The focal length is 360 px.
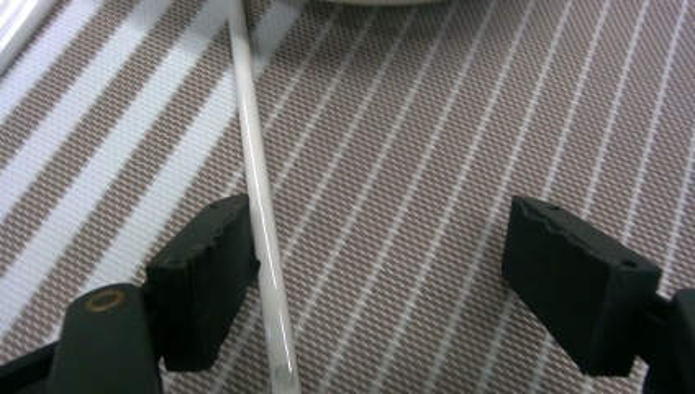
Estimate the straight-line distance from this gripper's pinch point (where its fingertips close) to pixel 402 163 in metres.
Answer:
0.02

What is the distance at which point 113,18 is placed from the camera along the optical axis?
12.9 centimetres

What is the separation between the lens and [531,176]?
11.2 centimetres

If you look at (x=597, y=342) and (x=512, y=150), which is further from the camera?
(x=512, y=150)

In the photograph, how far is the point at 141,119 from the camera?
0.12 metres

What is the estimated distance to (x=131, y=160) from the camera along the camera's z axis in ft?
0.37

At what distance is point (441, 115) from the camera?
11.8 centimetres

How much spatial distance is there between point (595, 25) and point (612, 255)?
4.29 inches

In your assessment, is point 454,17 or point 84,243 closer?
point 84,243

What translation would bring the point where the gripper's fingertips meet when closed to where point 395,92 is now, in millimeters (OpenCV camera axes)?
(8, -42, 8)

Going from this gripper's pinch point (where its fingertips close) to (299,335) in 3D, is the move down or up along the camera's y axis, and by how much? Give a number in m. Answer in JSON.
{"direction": "down", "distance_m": 0.032}

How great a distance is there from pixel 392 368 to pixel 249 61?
4.25 inches

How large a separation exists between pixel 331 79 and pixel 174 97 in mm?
54

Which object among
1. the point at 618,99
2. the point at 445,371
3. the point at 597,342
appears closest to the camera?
the point at 597,342

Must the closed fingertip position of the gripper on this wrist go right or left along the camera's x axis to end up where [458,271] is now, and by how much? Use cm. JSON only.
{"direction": "right", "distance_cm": 2.4}

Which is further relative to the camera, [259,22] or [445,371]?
[259,22]

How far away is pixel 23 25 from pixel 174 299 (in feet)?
0.43

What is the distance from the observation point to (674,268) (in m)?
0.10

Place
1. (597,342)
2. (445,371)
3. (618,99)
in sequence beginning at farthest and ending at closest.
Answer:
1. (618,99)
2. (445,371)
3. (597,342)

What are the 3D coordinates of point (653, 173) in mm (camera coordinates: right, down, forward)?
(97, -7, 112)

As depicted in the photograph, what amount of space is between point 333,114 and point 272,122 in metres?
0.02

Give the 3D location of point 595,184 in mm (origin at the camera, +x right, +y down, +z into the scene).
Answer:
(78, -4, 111)

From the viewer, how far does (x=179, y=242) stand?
2.68 inches

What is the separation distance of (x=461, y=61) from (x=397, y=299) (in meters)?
0.08

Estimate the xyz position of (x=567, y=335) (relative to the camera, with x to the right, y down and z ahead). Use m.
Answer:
(0.043, 0.027, 0.068)

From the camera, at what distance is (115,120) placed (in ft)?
0.39

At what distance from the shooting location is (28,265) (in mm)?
104
